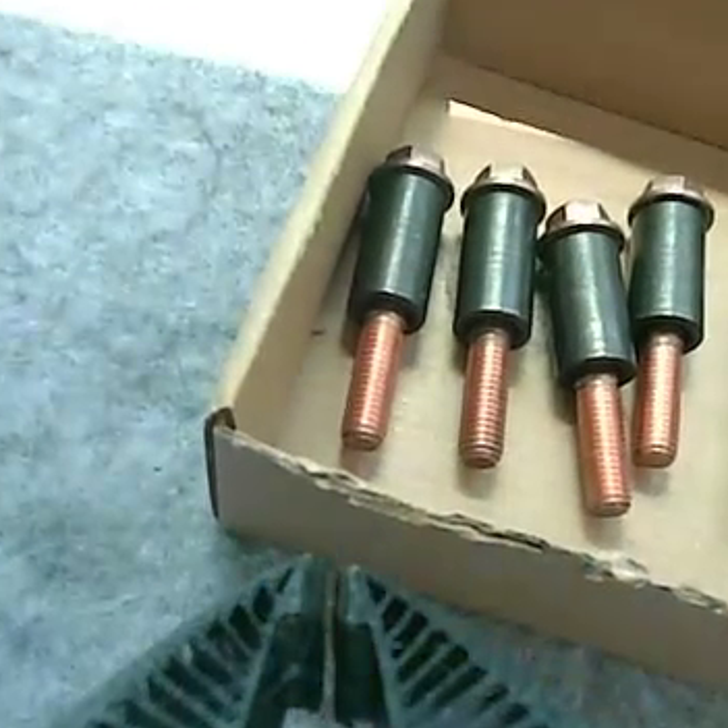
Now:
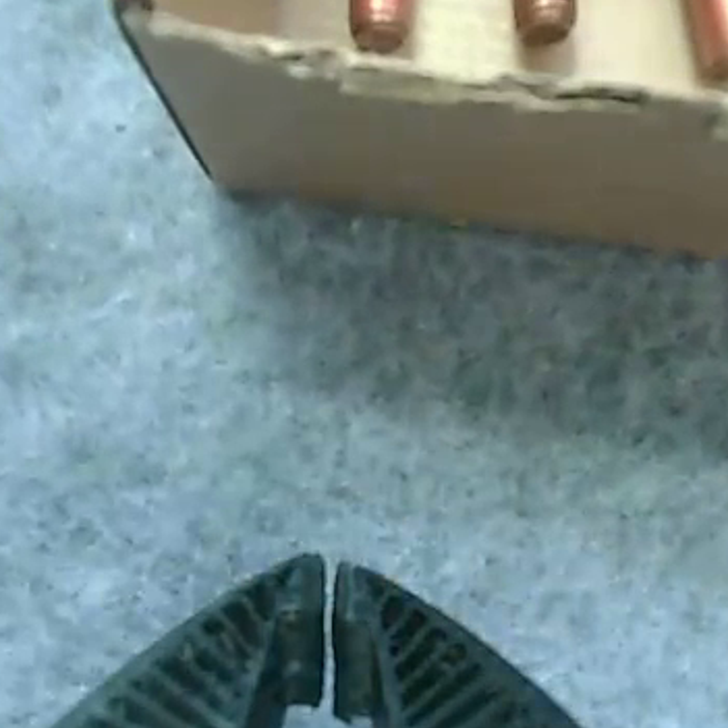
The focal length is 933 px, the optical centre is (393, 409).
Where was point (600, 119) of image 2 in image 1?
[515, 553]
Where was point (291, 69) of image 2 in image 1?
[318, 482]
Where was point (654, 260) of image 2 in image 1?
[537, 639]
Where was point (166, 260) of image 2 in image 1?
[169, 574]
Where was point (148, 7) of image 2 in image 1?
[231, 426]
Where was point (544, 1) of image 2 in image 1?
[481, 441]
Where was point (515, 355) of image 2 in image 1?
hidden
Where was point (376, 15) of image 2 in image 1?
[362, 428]
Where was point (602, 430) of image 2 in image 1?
out of view
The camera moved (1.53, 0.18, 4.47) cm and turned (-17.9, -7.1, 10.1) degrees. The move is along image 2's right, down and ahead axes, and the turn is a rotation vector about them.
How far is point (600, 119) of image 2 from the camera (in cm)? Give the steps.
In image 1: (515, 553)
Lens distortion: small
Corrected for the turn = (515, 553) rotated by (17.9, 7.1, -10.1) degrees = (634, 225)
Parallax in y = 225 − 119 = 106 px
Pixels from centre = 225 − 409 = -184 px
Depth = (focal length × move down − pixels from centre × move ahead) ÷ parallax = (933 × 0.18 − (-184) × 4.47) ÷ 106 = (167.94 − (-822.48)) ÷ 106 = 990.42 ÷ 106 = 9.3 cm
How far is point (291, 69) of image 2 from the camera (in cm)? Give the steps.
In image 1: (318, 482)
Lens distortion: small
Corrected for the turn = (318, 482) rotated by (17.9, 7.1, -10.1) degrees = (422, 190)
Parallax in x = 422 − 291 = 131 px
Pixels from centre = 422 − 393 = 29 px
Depth = (focal length × move right − pixels from centre × move ahead) ÷ parallax = (933 × 1.53 − 29 × 4.47) ÷ 131 = (1427.49 − 129.63) ÷ 131 = 1297.86 ÷ 131 = 9.9 cm
